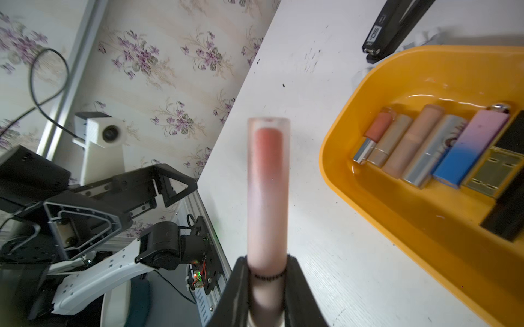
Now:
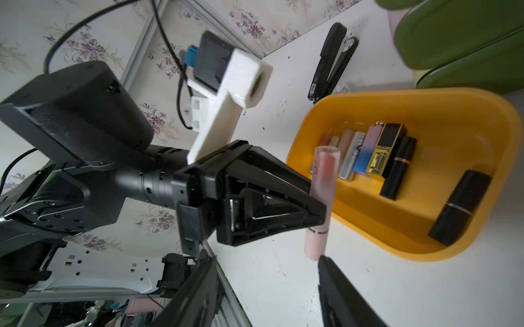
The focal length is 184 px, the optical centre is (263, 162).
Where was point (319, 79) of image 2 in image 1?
[388, 20]
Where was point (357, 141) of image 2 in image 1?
[448, 130]
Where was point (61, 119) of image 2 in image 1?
moved
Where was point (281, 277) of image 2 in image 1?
hidden
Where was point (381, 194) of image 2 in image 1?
[485, 225]
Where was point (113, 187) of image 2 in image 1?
moved
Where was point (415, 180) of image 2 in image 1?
out of view
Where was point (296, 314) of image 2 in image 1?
out of view
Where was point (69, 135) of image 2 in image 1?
moved
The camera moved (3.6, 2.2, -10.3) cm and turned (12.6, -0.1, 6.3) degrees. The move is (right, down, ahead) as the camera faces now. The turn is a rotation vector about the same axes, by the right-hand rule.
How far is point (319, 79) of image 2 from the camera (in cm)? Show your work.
In image 1: (388, 20)
Lens distortion: small, but non-square pixels can throw off triangulation
Depth by eye ≈ 38.3 cm
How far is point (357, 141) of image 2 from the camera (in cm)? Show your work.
In image 1: (448, 130)
Lens distortion: small
Without the rotation = (448, 130) rotated by (-12.6, 0.1, -6.3) degrees = (442, 151)
Disparity in x = 442 - 357 = 85 px
Pixels from centre = 442 - 263 = 179 px
Depth = (focal length · move right - pixels from centre · move ahead) / disparity = (184 · 3.6 - 179 · (-10.3)) / 85 = (662.4 - (-1843.7)) / 85 = 2506.1 / 85 = 29.5 cm
